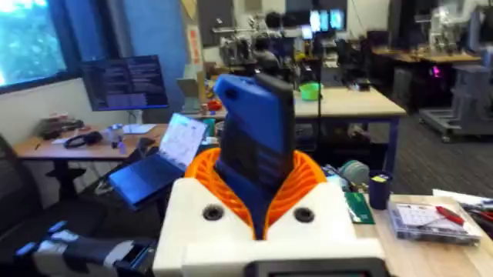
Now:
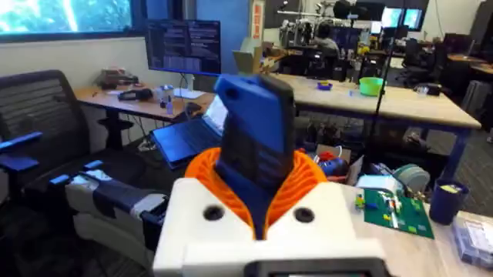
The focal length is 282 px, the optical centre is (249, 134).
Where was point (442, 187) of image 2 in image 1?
[373, 178]
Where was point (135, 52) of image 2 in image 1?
[74, 96]
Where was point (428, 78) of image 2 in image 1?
[361, 73]
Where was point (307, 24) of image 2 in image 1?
[243, 40]
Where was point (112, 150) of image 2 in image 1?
[66, 200]
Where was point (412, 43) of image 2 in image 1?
[341, 43]
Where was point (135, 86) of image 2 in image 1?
[81, 130]
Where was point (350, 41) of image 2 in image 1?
[286, 51]
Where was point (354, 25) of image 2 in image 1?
[287, 35]
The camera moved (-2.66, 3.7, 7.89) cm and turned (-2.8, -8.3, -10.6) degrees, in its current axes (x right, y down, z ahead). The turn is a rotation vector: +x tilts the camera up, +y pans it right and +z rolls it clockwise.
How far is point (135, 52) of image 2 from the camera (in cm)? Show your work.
Same point in image 1: (74, 96)
Lens distortion: small
Without the rotation = (74, 96) rotated by (2.8, 8.3, 10.6) degrees = (135, 59)
Shift in y = 59 - 52 = 7 px, too small to triangulate
Depth: about 273.7 cm
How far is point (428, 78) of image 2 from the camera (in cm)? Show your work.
Same point in image 1: (361, 73)
Lens distortion: small
Without the rotation = (361, 73) rotated by (2.8, 8.3, 10.6) degrees = (425, 81)
Shift in x = 425 - 428 = -3 px, too small to triangulate
Depth: about 458.1 cm
